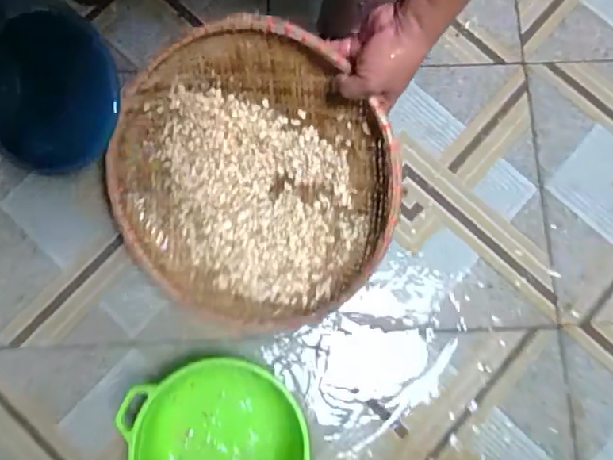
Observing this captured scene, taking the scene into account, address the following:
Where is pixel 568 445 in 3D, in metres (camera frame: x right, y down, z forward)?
(0.356, 0.290, 0.772)

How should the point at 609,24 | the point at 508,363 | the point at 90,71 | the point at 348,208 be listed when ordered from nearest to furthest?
the point at 90,71 → the point at 348,208 → the point at 508,363 → the point at 609,24

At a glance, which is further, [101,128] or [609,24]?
[609,24]

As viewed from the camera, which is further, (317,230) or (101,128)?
(317,230)

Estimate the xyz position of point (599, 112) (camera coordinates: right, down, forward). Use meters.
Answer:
(0.459, -0.187, 0.853)

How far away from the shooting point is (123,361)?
0.749 m

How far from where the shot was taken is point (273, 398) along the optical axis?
73.3 centimetres

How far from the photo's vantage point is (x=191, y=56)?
2.061 ft

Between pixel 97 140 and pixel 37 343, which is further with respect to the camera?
pixel 37 343

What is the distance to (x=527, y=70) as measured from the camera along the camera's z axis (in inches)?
33.18

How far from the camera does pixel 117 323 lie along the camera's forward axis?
75.8 cm

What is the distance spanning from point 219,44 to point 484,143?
445mm

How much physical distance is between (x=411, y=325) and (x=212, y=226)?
31.9 centimetres

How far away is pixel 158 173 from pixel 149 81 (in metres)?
0.122

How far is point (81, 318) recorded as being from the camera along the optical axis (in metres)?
0.752

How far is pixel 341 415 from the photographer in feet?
2.501

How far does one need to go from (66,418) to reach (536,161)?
0.775 metres

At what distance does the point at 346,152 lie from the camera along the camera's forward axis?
0.613 metres

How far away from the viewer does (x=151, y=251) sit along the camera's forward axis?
70.7 centimetres

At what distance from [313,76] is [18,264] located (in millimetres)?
497

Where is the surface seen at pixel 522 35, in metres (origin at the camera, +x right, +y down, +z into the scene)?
(0.344, -0.313, 0.852)

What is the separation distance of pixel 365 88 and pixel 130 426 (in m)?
0.472

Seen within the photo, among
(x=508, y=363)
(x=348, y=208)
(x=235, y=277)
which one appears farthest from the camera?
(x=508, y=363)
